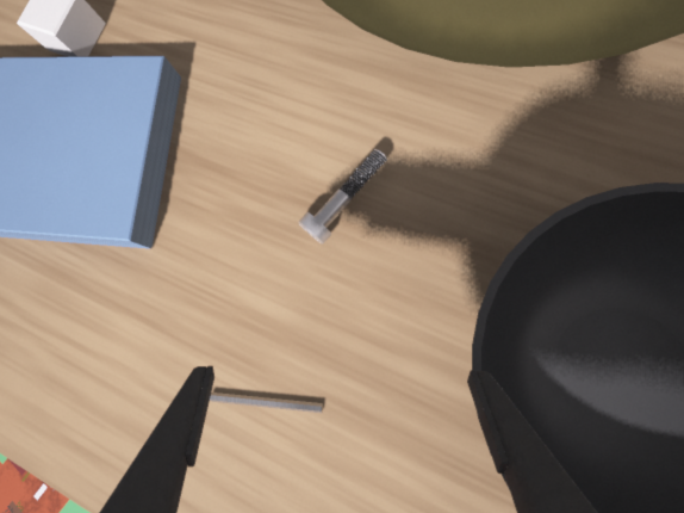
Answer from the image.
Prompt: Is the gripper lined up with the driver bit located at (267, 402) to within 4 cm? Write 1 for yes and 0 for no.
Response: 0

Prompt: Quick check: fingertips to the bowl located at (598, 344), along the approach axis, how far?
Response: Around 4.2 cm

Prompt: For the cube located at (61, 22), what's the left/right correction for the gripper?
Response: Left by 14.0 cm

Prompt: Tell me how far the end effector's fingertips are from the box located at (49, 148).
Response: Around 18.4 cm

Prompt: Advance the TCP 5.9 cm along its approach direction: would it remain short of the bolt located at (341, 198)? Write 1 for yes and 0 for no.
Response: 1

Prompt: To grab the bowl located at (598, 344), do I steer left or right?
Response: Right

